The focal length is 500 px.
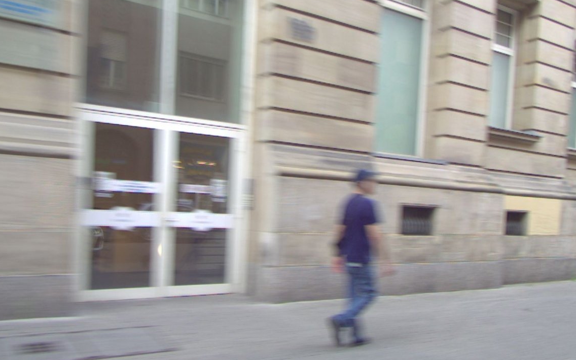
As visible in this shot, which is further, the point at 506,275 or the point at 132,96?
the point at 506,275

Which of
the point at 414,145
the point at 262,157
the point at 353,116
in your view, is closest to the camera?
the point at 262,157

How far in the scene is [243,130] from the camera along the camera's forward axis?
750 cm

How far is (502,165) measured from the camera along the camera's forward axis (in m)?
10.9

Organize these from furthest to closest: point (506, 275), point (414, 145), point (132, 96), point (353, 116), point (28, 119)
point (506, 275) > point (414, 145) > point (353, 116) > point (132, 96) > point (28, 119)

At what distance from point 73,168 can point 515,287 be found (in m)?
7.83

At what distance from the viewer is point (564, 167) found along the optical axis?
1365cm

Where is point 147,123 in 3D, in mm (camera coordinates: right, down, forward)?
(-1883, -729, 6632)

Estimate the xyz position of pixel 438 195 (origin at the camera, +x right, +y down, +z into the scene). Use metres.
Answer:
(2.55, 0.28, 8.87)

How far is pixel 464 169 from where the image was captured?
955 cm

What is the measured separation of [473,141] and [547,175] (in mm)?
3083

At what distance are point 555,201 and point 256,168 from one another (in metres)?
7.64

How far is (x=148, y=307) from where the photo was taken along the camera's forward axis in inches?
235

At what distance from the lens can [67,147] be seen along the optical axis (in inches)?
209

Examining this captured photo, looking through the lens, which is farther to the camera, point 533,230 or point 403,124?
point 533,230

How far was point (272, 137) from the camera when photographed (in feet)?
23.9

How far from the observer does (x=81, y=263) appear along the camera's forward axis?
607 cm

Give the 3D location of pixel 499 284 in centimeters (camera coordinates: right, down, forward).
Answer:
(391, 188, 958)

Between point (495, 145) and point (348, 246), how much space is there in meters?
6.91

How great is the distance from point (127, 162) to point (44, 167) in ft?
25.3

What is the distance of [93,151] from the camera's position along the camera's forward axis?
1200 cm

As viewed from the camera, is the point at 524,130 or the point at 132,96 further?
the point at 524,130

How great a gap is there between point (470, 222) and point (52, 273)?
23.8ft
